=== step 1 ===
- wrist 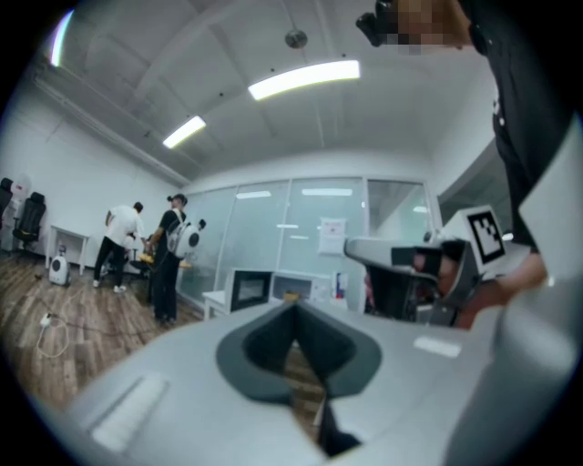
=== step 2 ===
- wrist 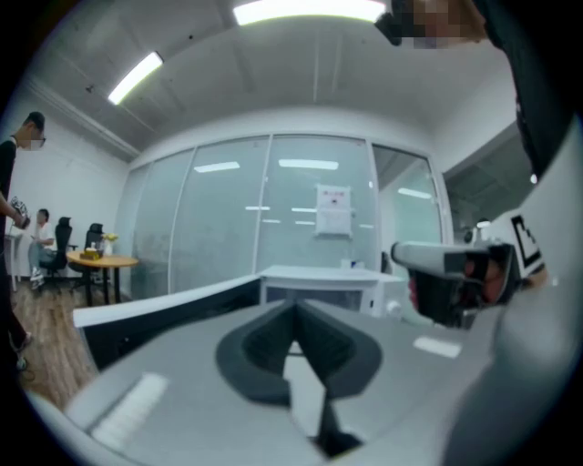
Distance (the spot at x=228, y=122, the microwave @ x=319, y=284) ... 2.20 metres
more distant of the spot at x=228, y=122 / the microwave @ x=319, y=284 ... the spot at x=228, y=122
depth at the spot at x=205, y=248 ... 1.22 metres
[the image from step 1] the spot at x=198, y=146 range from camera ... 2.75 metres
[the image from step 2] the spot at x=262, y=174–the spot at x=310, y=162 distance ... 0.48 metres
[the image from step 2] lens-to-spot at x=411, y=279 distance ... 0.14 metres
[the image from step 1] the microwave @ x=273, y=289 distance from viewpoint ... 0.92 metres
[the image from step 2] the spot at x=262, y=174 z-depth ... 1.27 metres
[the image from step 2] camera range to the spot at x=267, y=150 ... 1.32 metres
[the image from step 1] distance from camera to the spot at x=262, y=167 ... 2.34 metres
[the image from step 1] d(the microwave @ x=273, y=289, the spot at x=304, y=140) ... 2.49 metres
